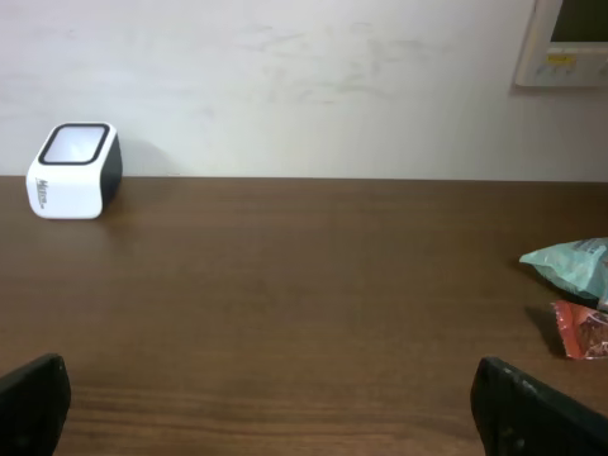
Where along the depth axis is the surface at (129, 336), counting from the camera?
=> About 32.7 cm.
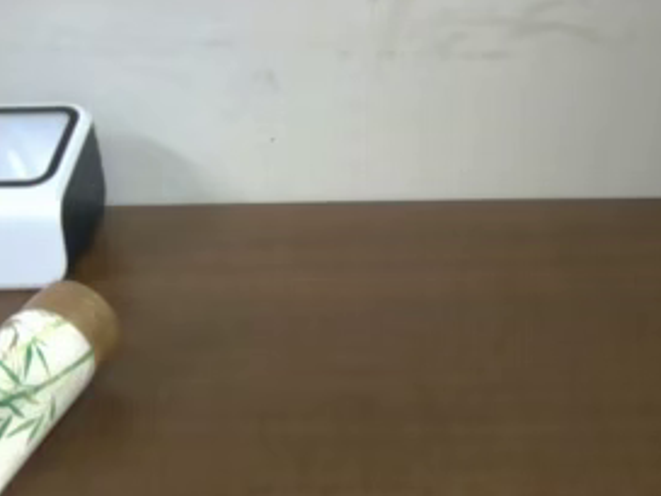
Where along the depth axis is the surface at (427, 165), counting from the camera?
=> About 62.1 cm.
